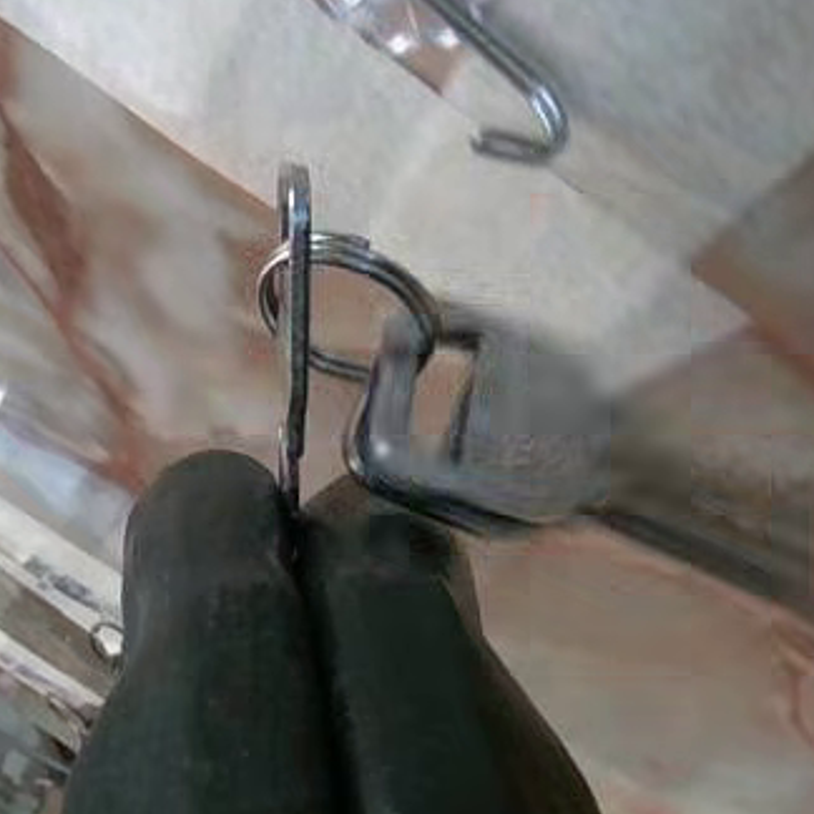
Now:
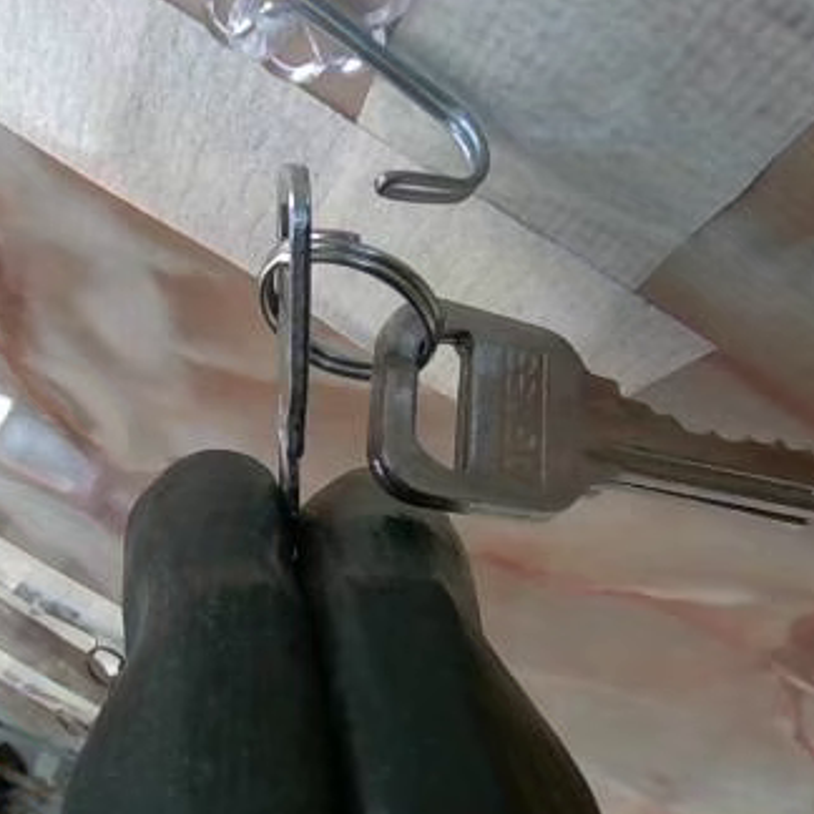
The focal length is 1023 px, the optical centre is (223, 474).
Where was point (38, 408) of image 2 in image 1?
[81, 372]
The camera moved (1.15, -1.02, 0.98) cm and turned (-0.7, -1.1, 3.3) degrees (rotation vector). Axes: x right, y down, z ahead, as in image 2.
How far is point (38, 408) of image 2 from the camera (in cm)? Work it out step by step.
Match in image 1: (81, 372)
Lens distortion: small
Corrected for the turn = (81, 372) rotated by (0.7, 1.1, -3.3) degrees = (95, 367)
Disparity in x = 95 - 38 = 57 px
Pixels from centre = 95 - 223 = -128 px
Depth = (focal length * move right - pixels from centre * move ahead) / disparity = (1023 * 1.15 - (-128) * 0.98) / 57 = (1176.45 - (-125.44)) / 57 = 1301.89 / 57 = 22.8 cm
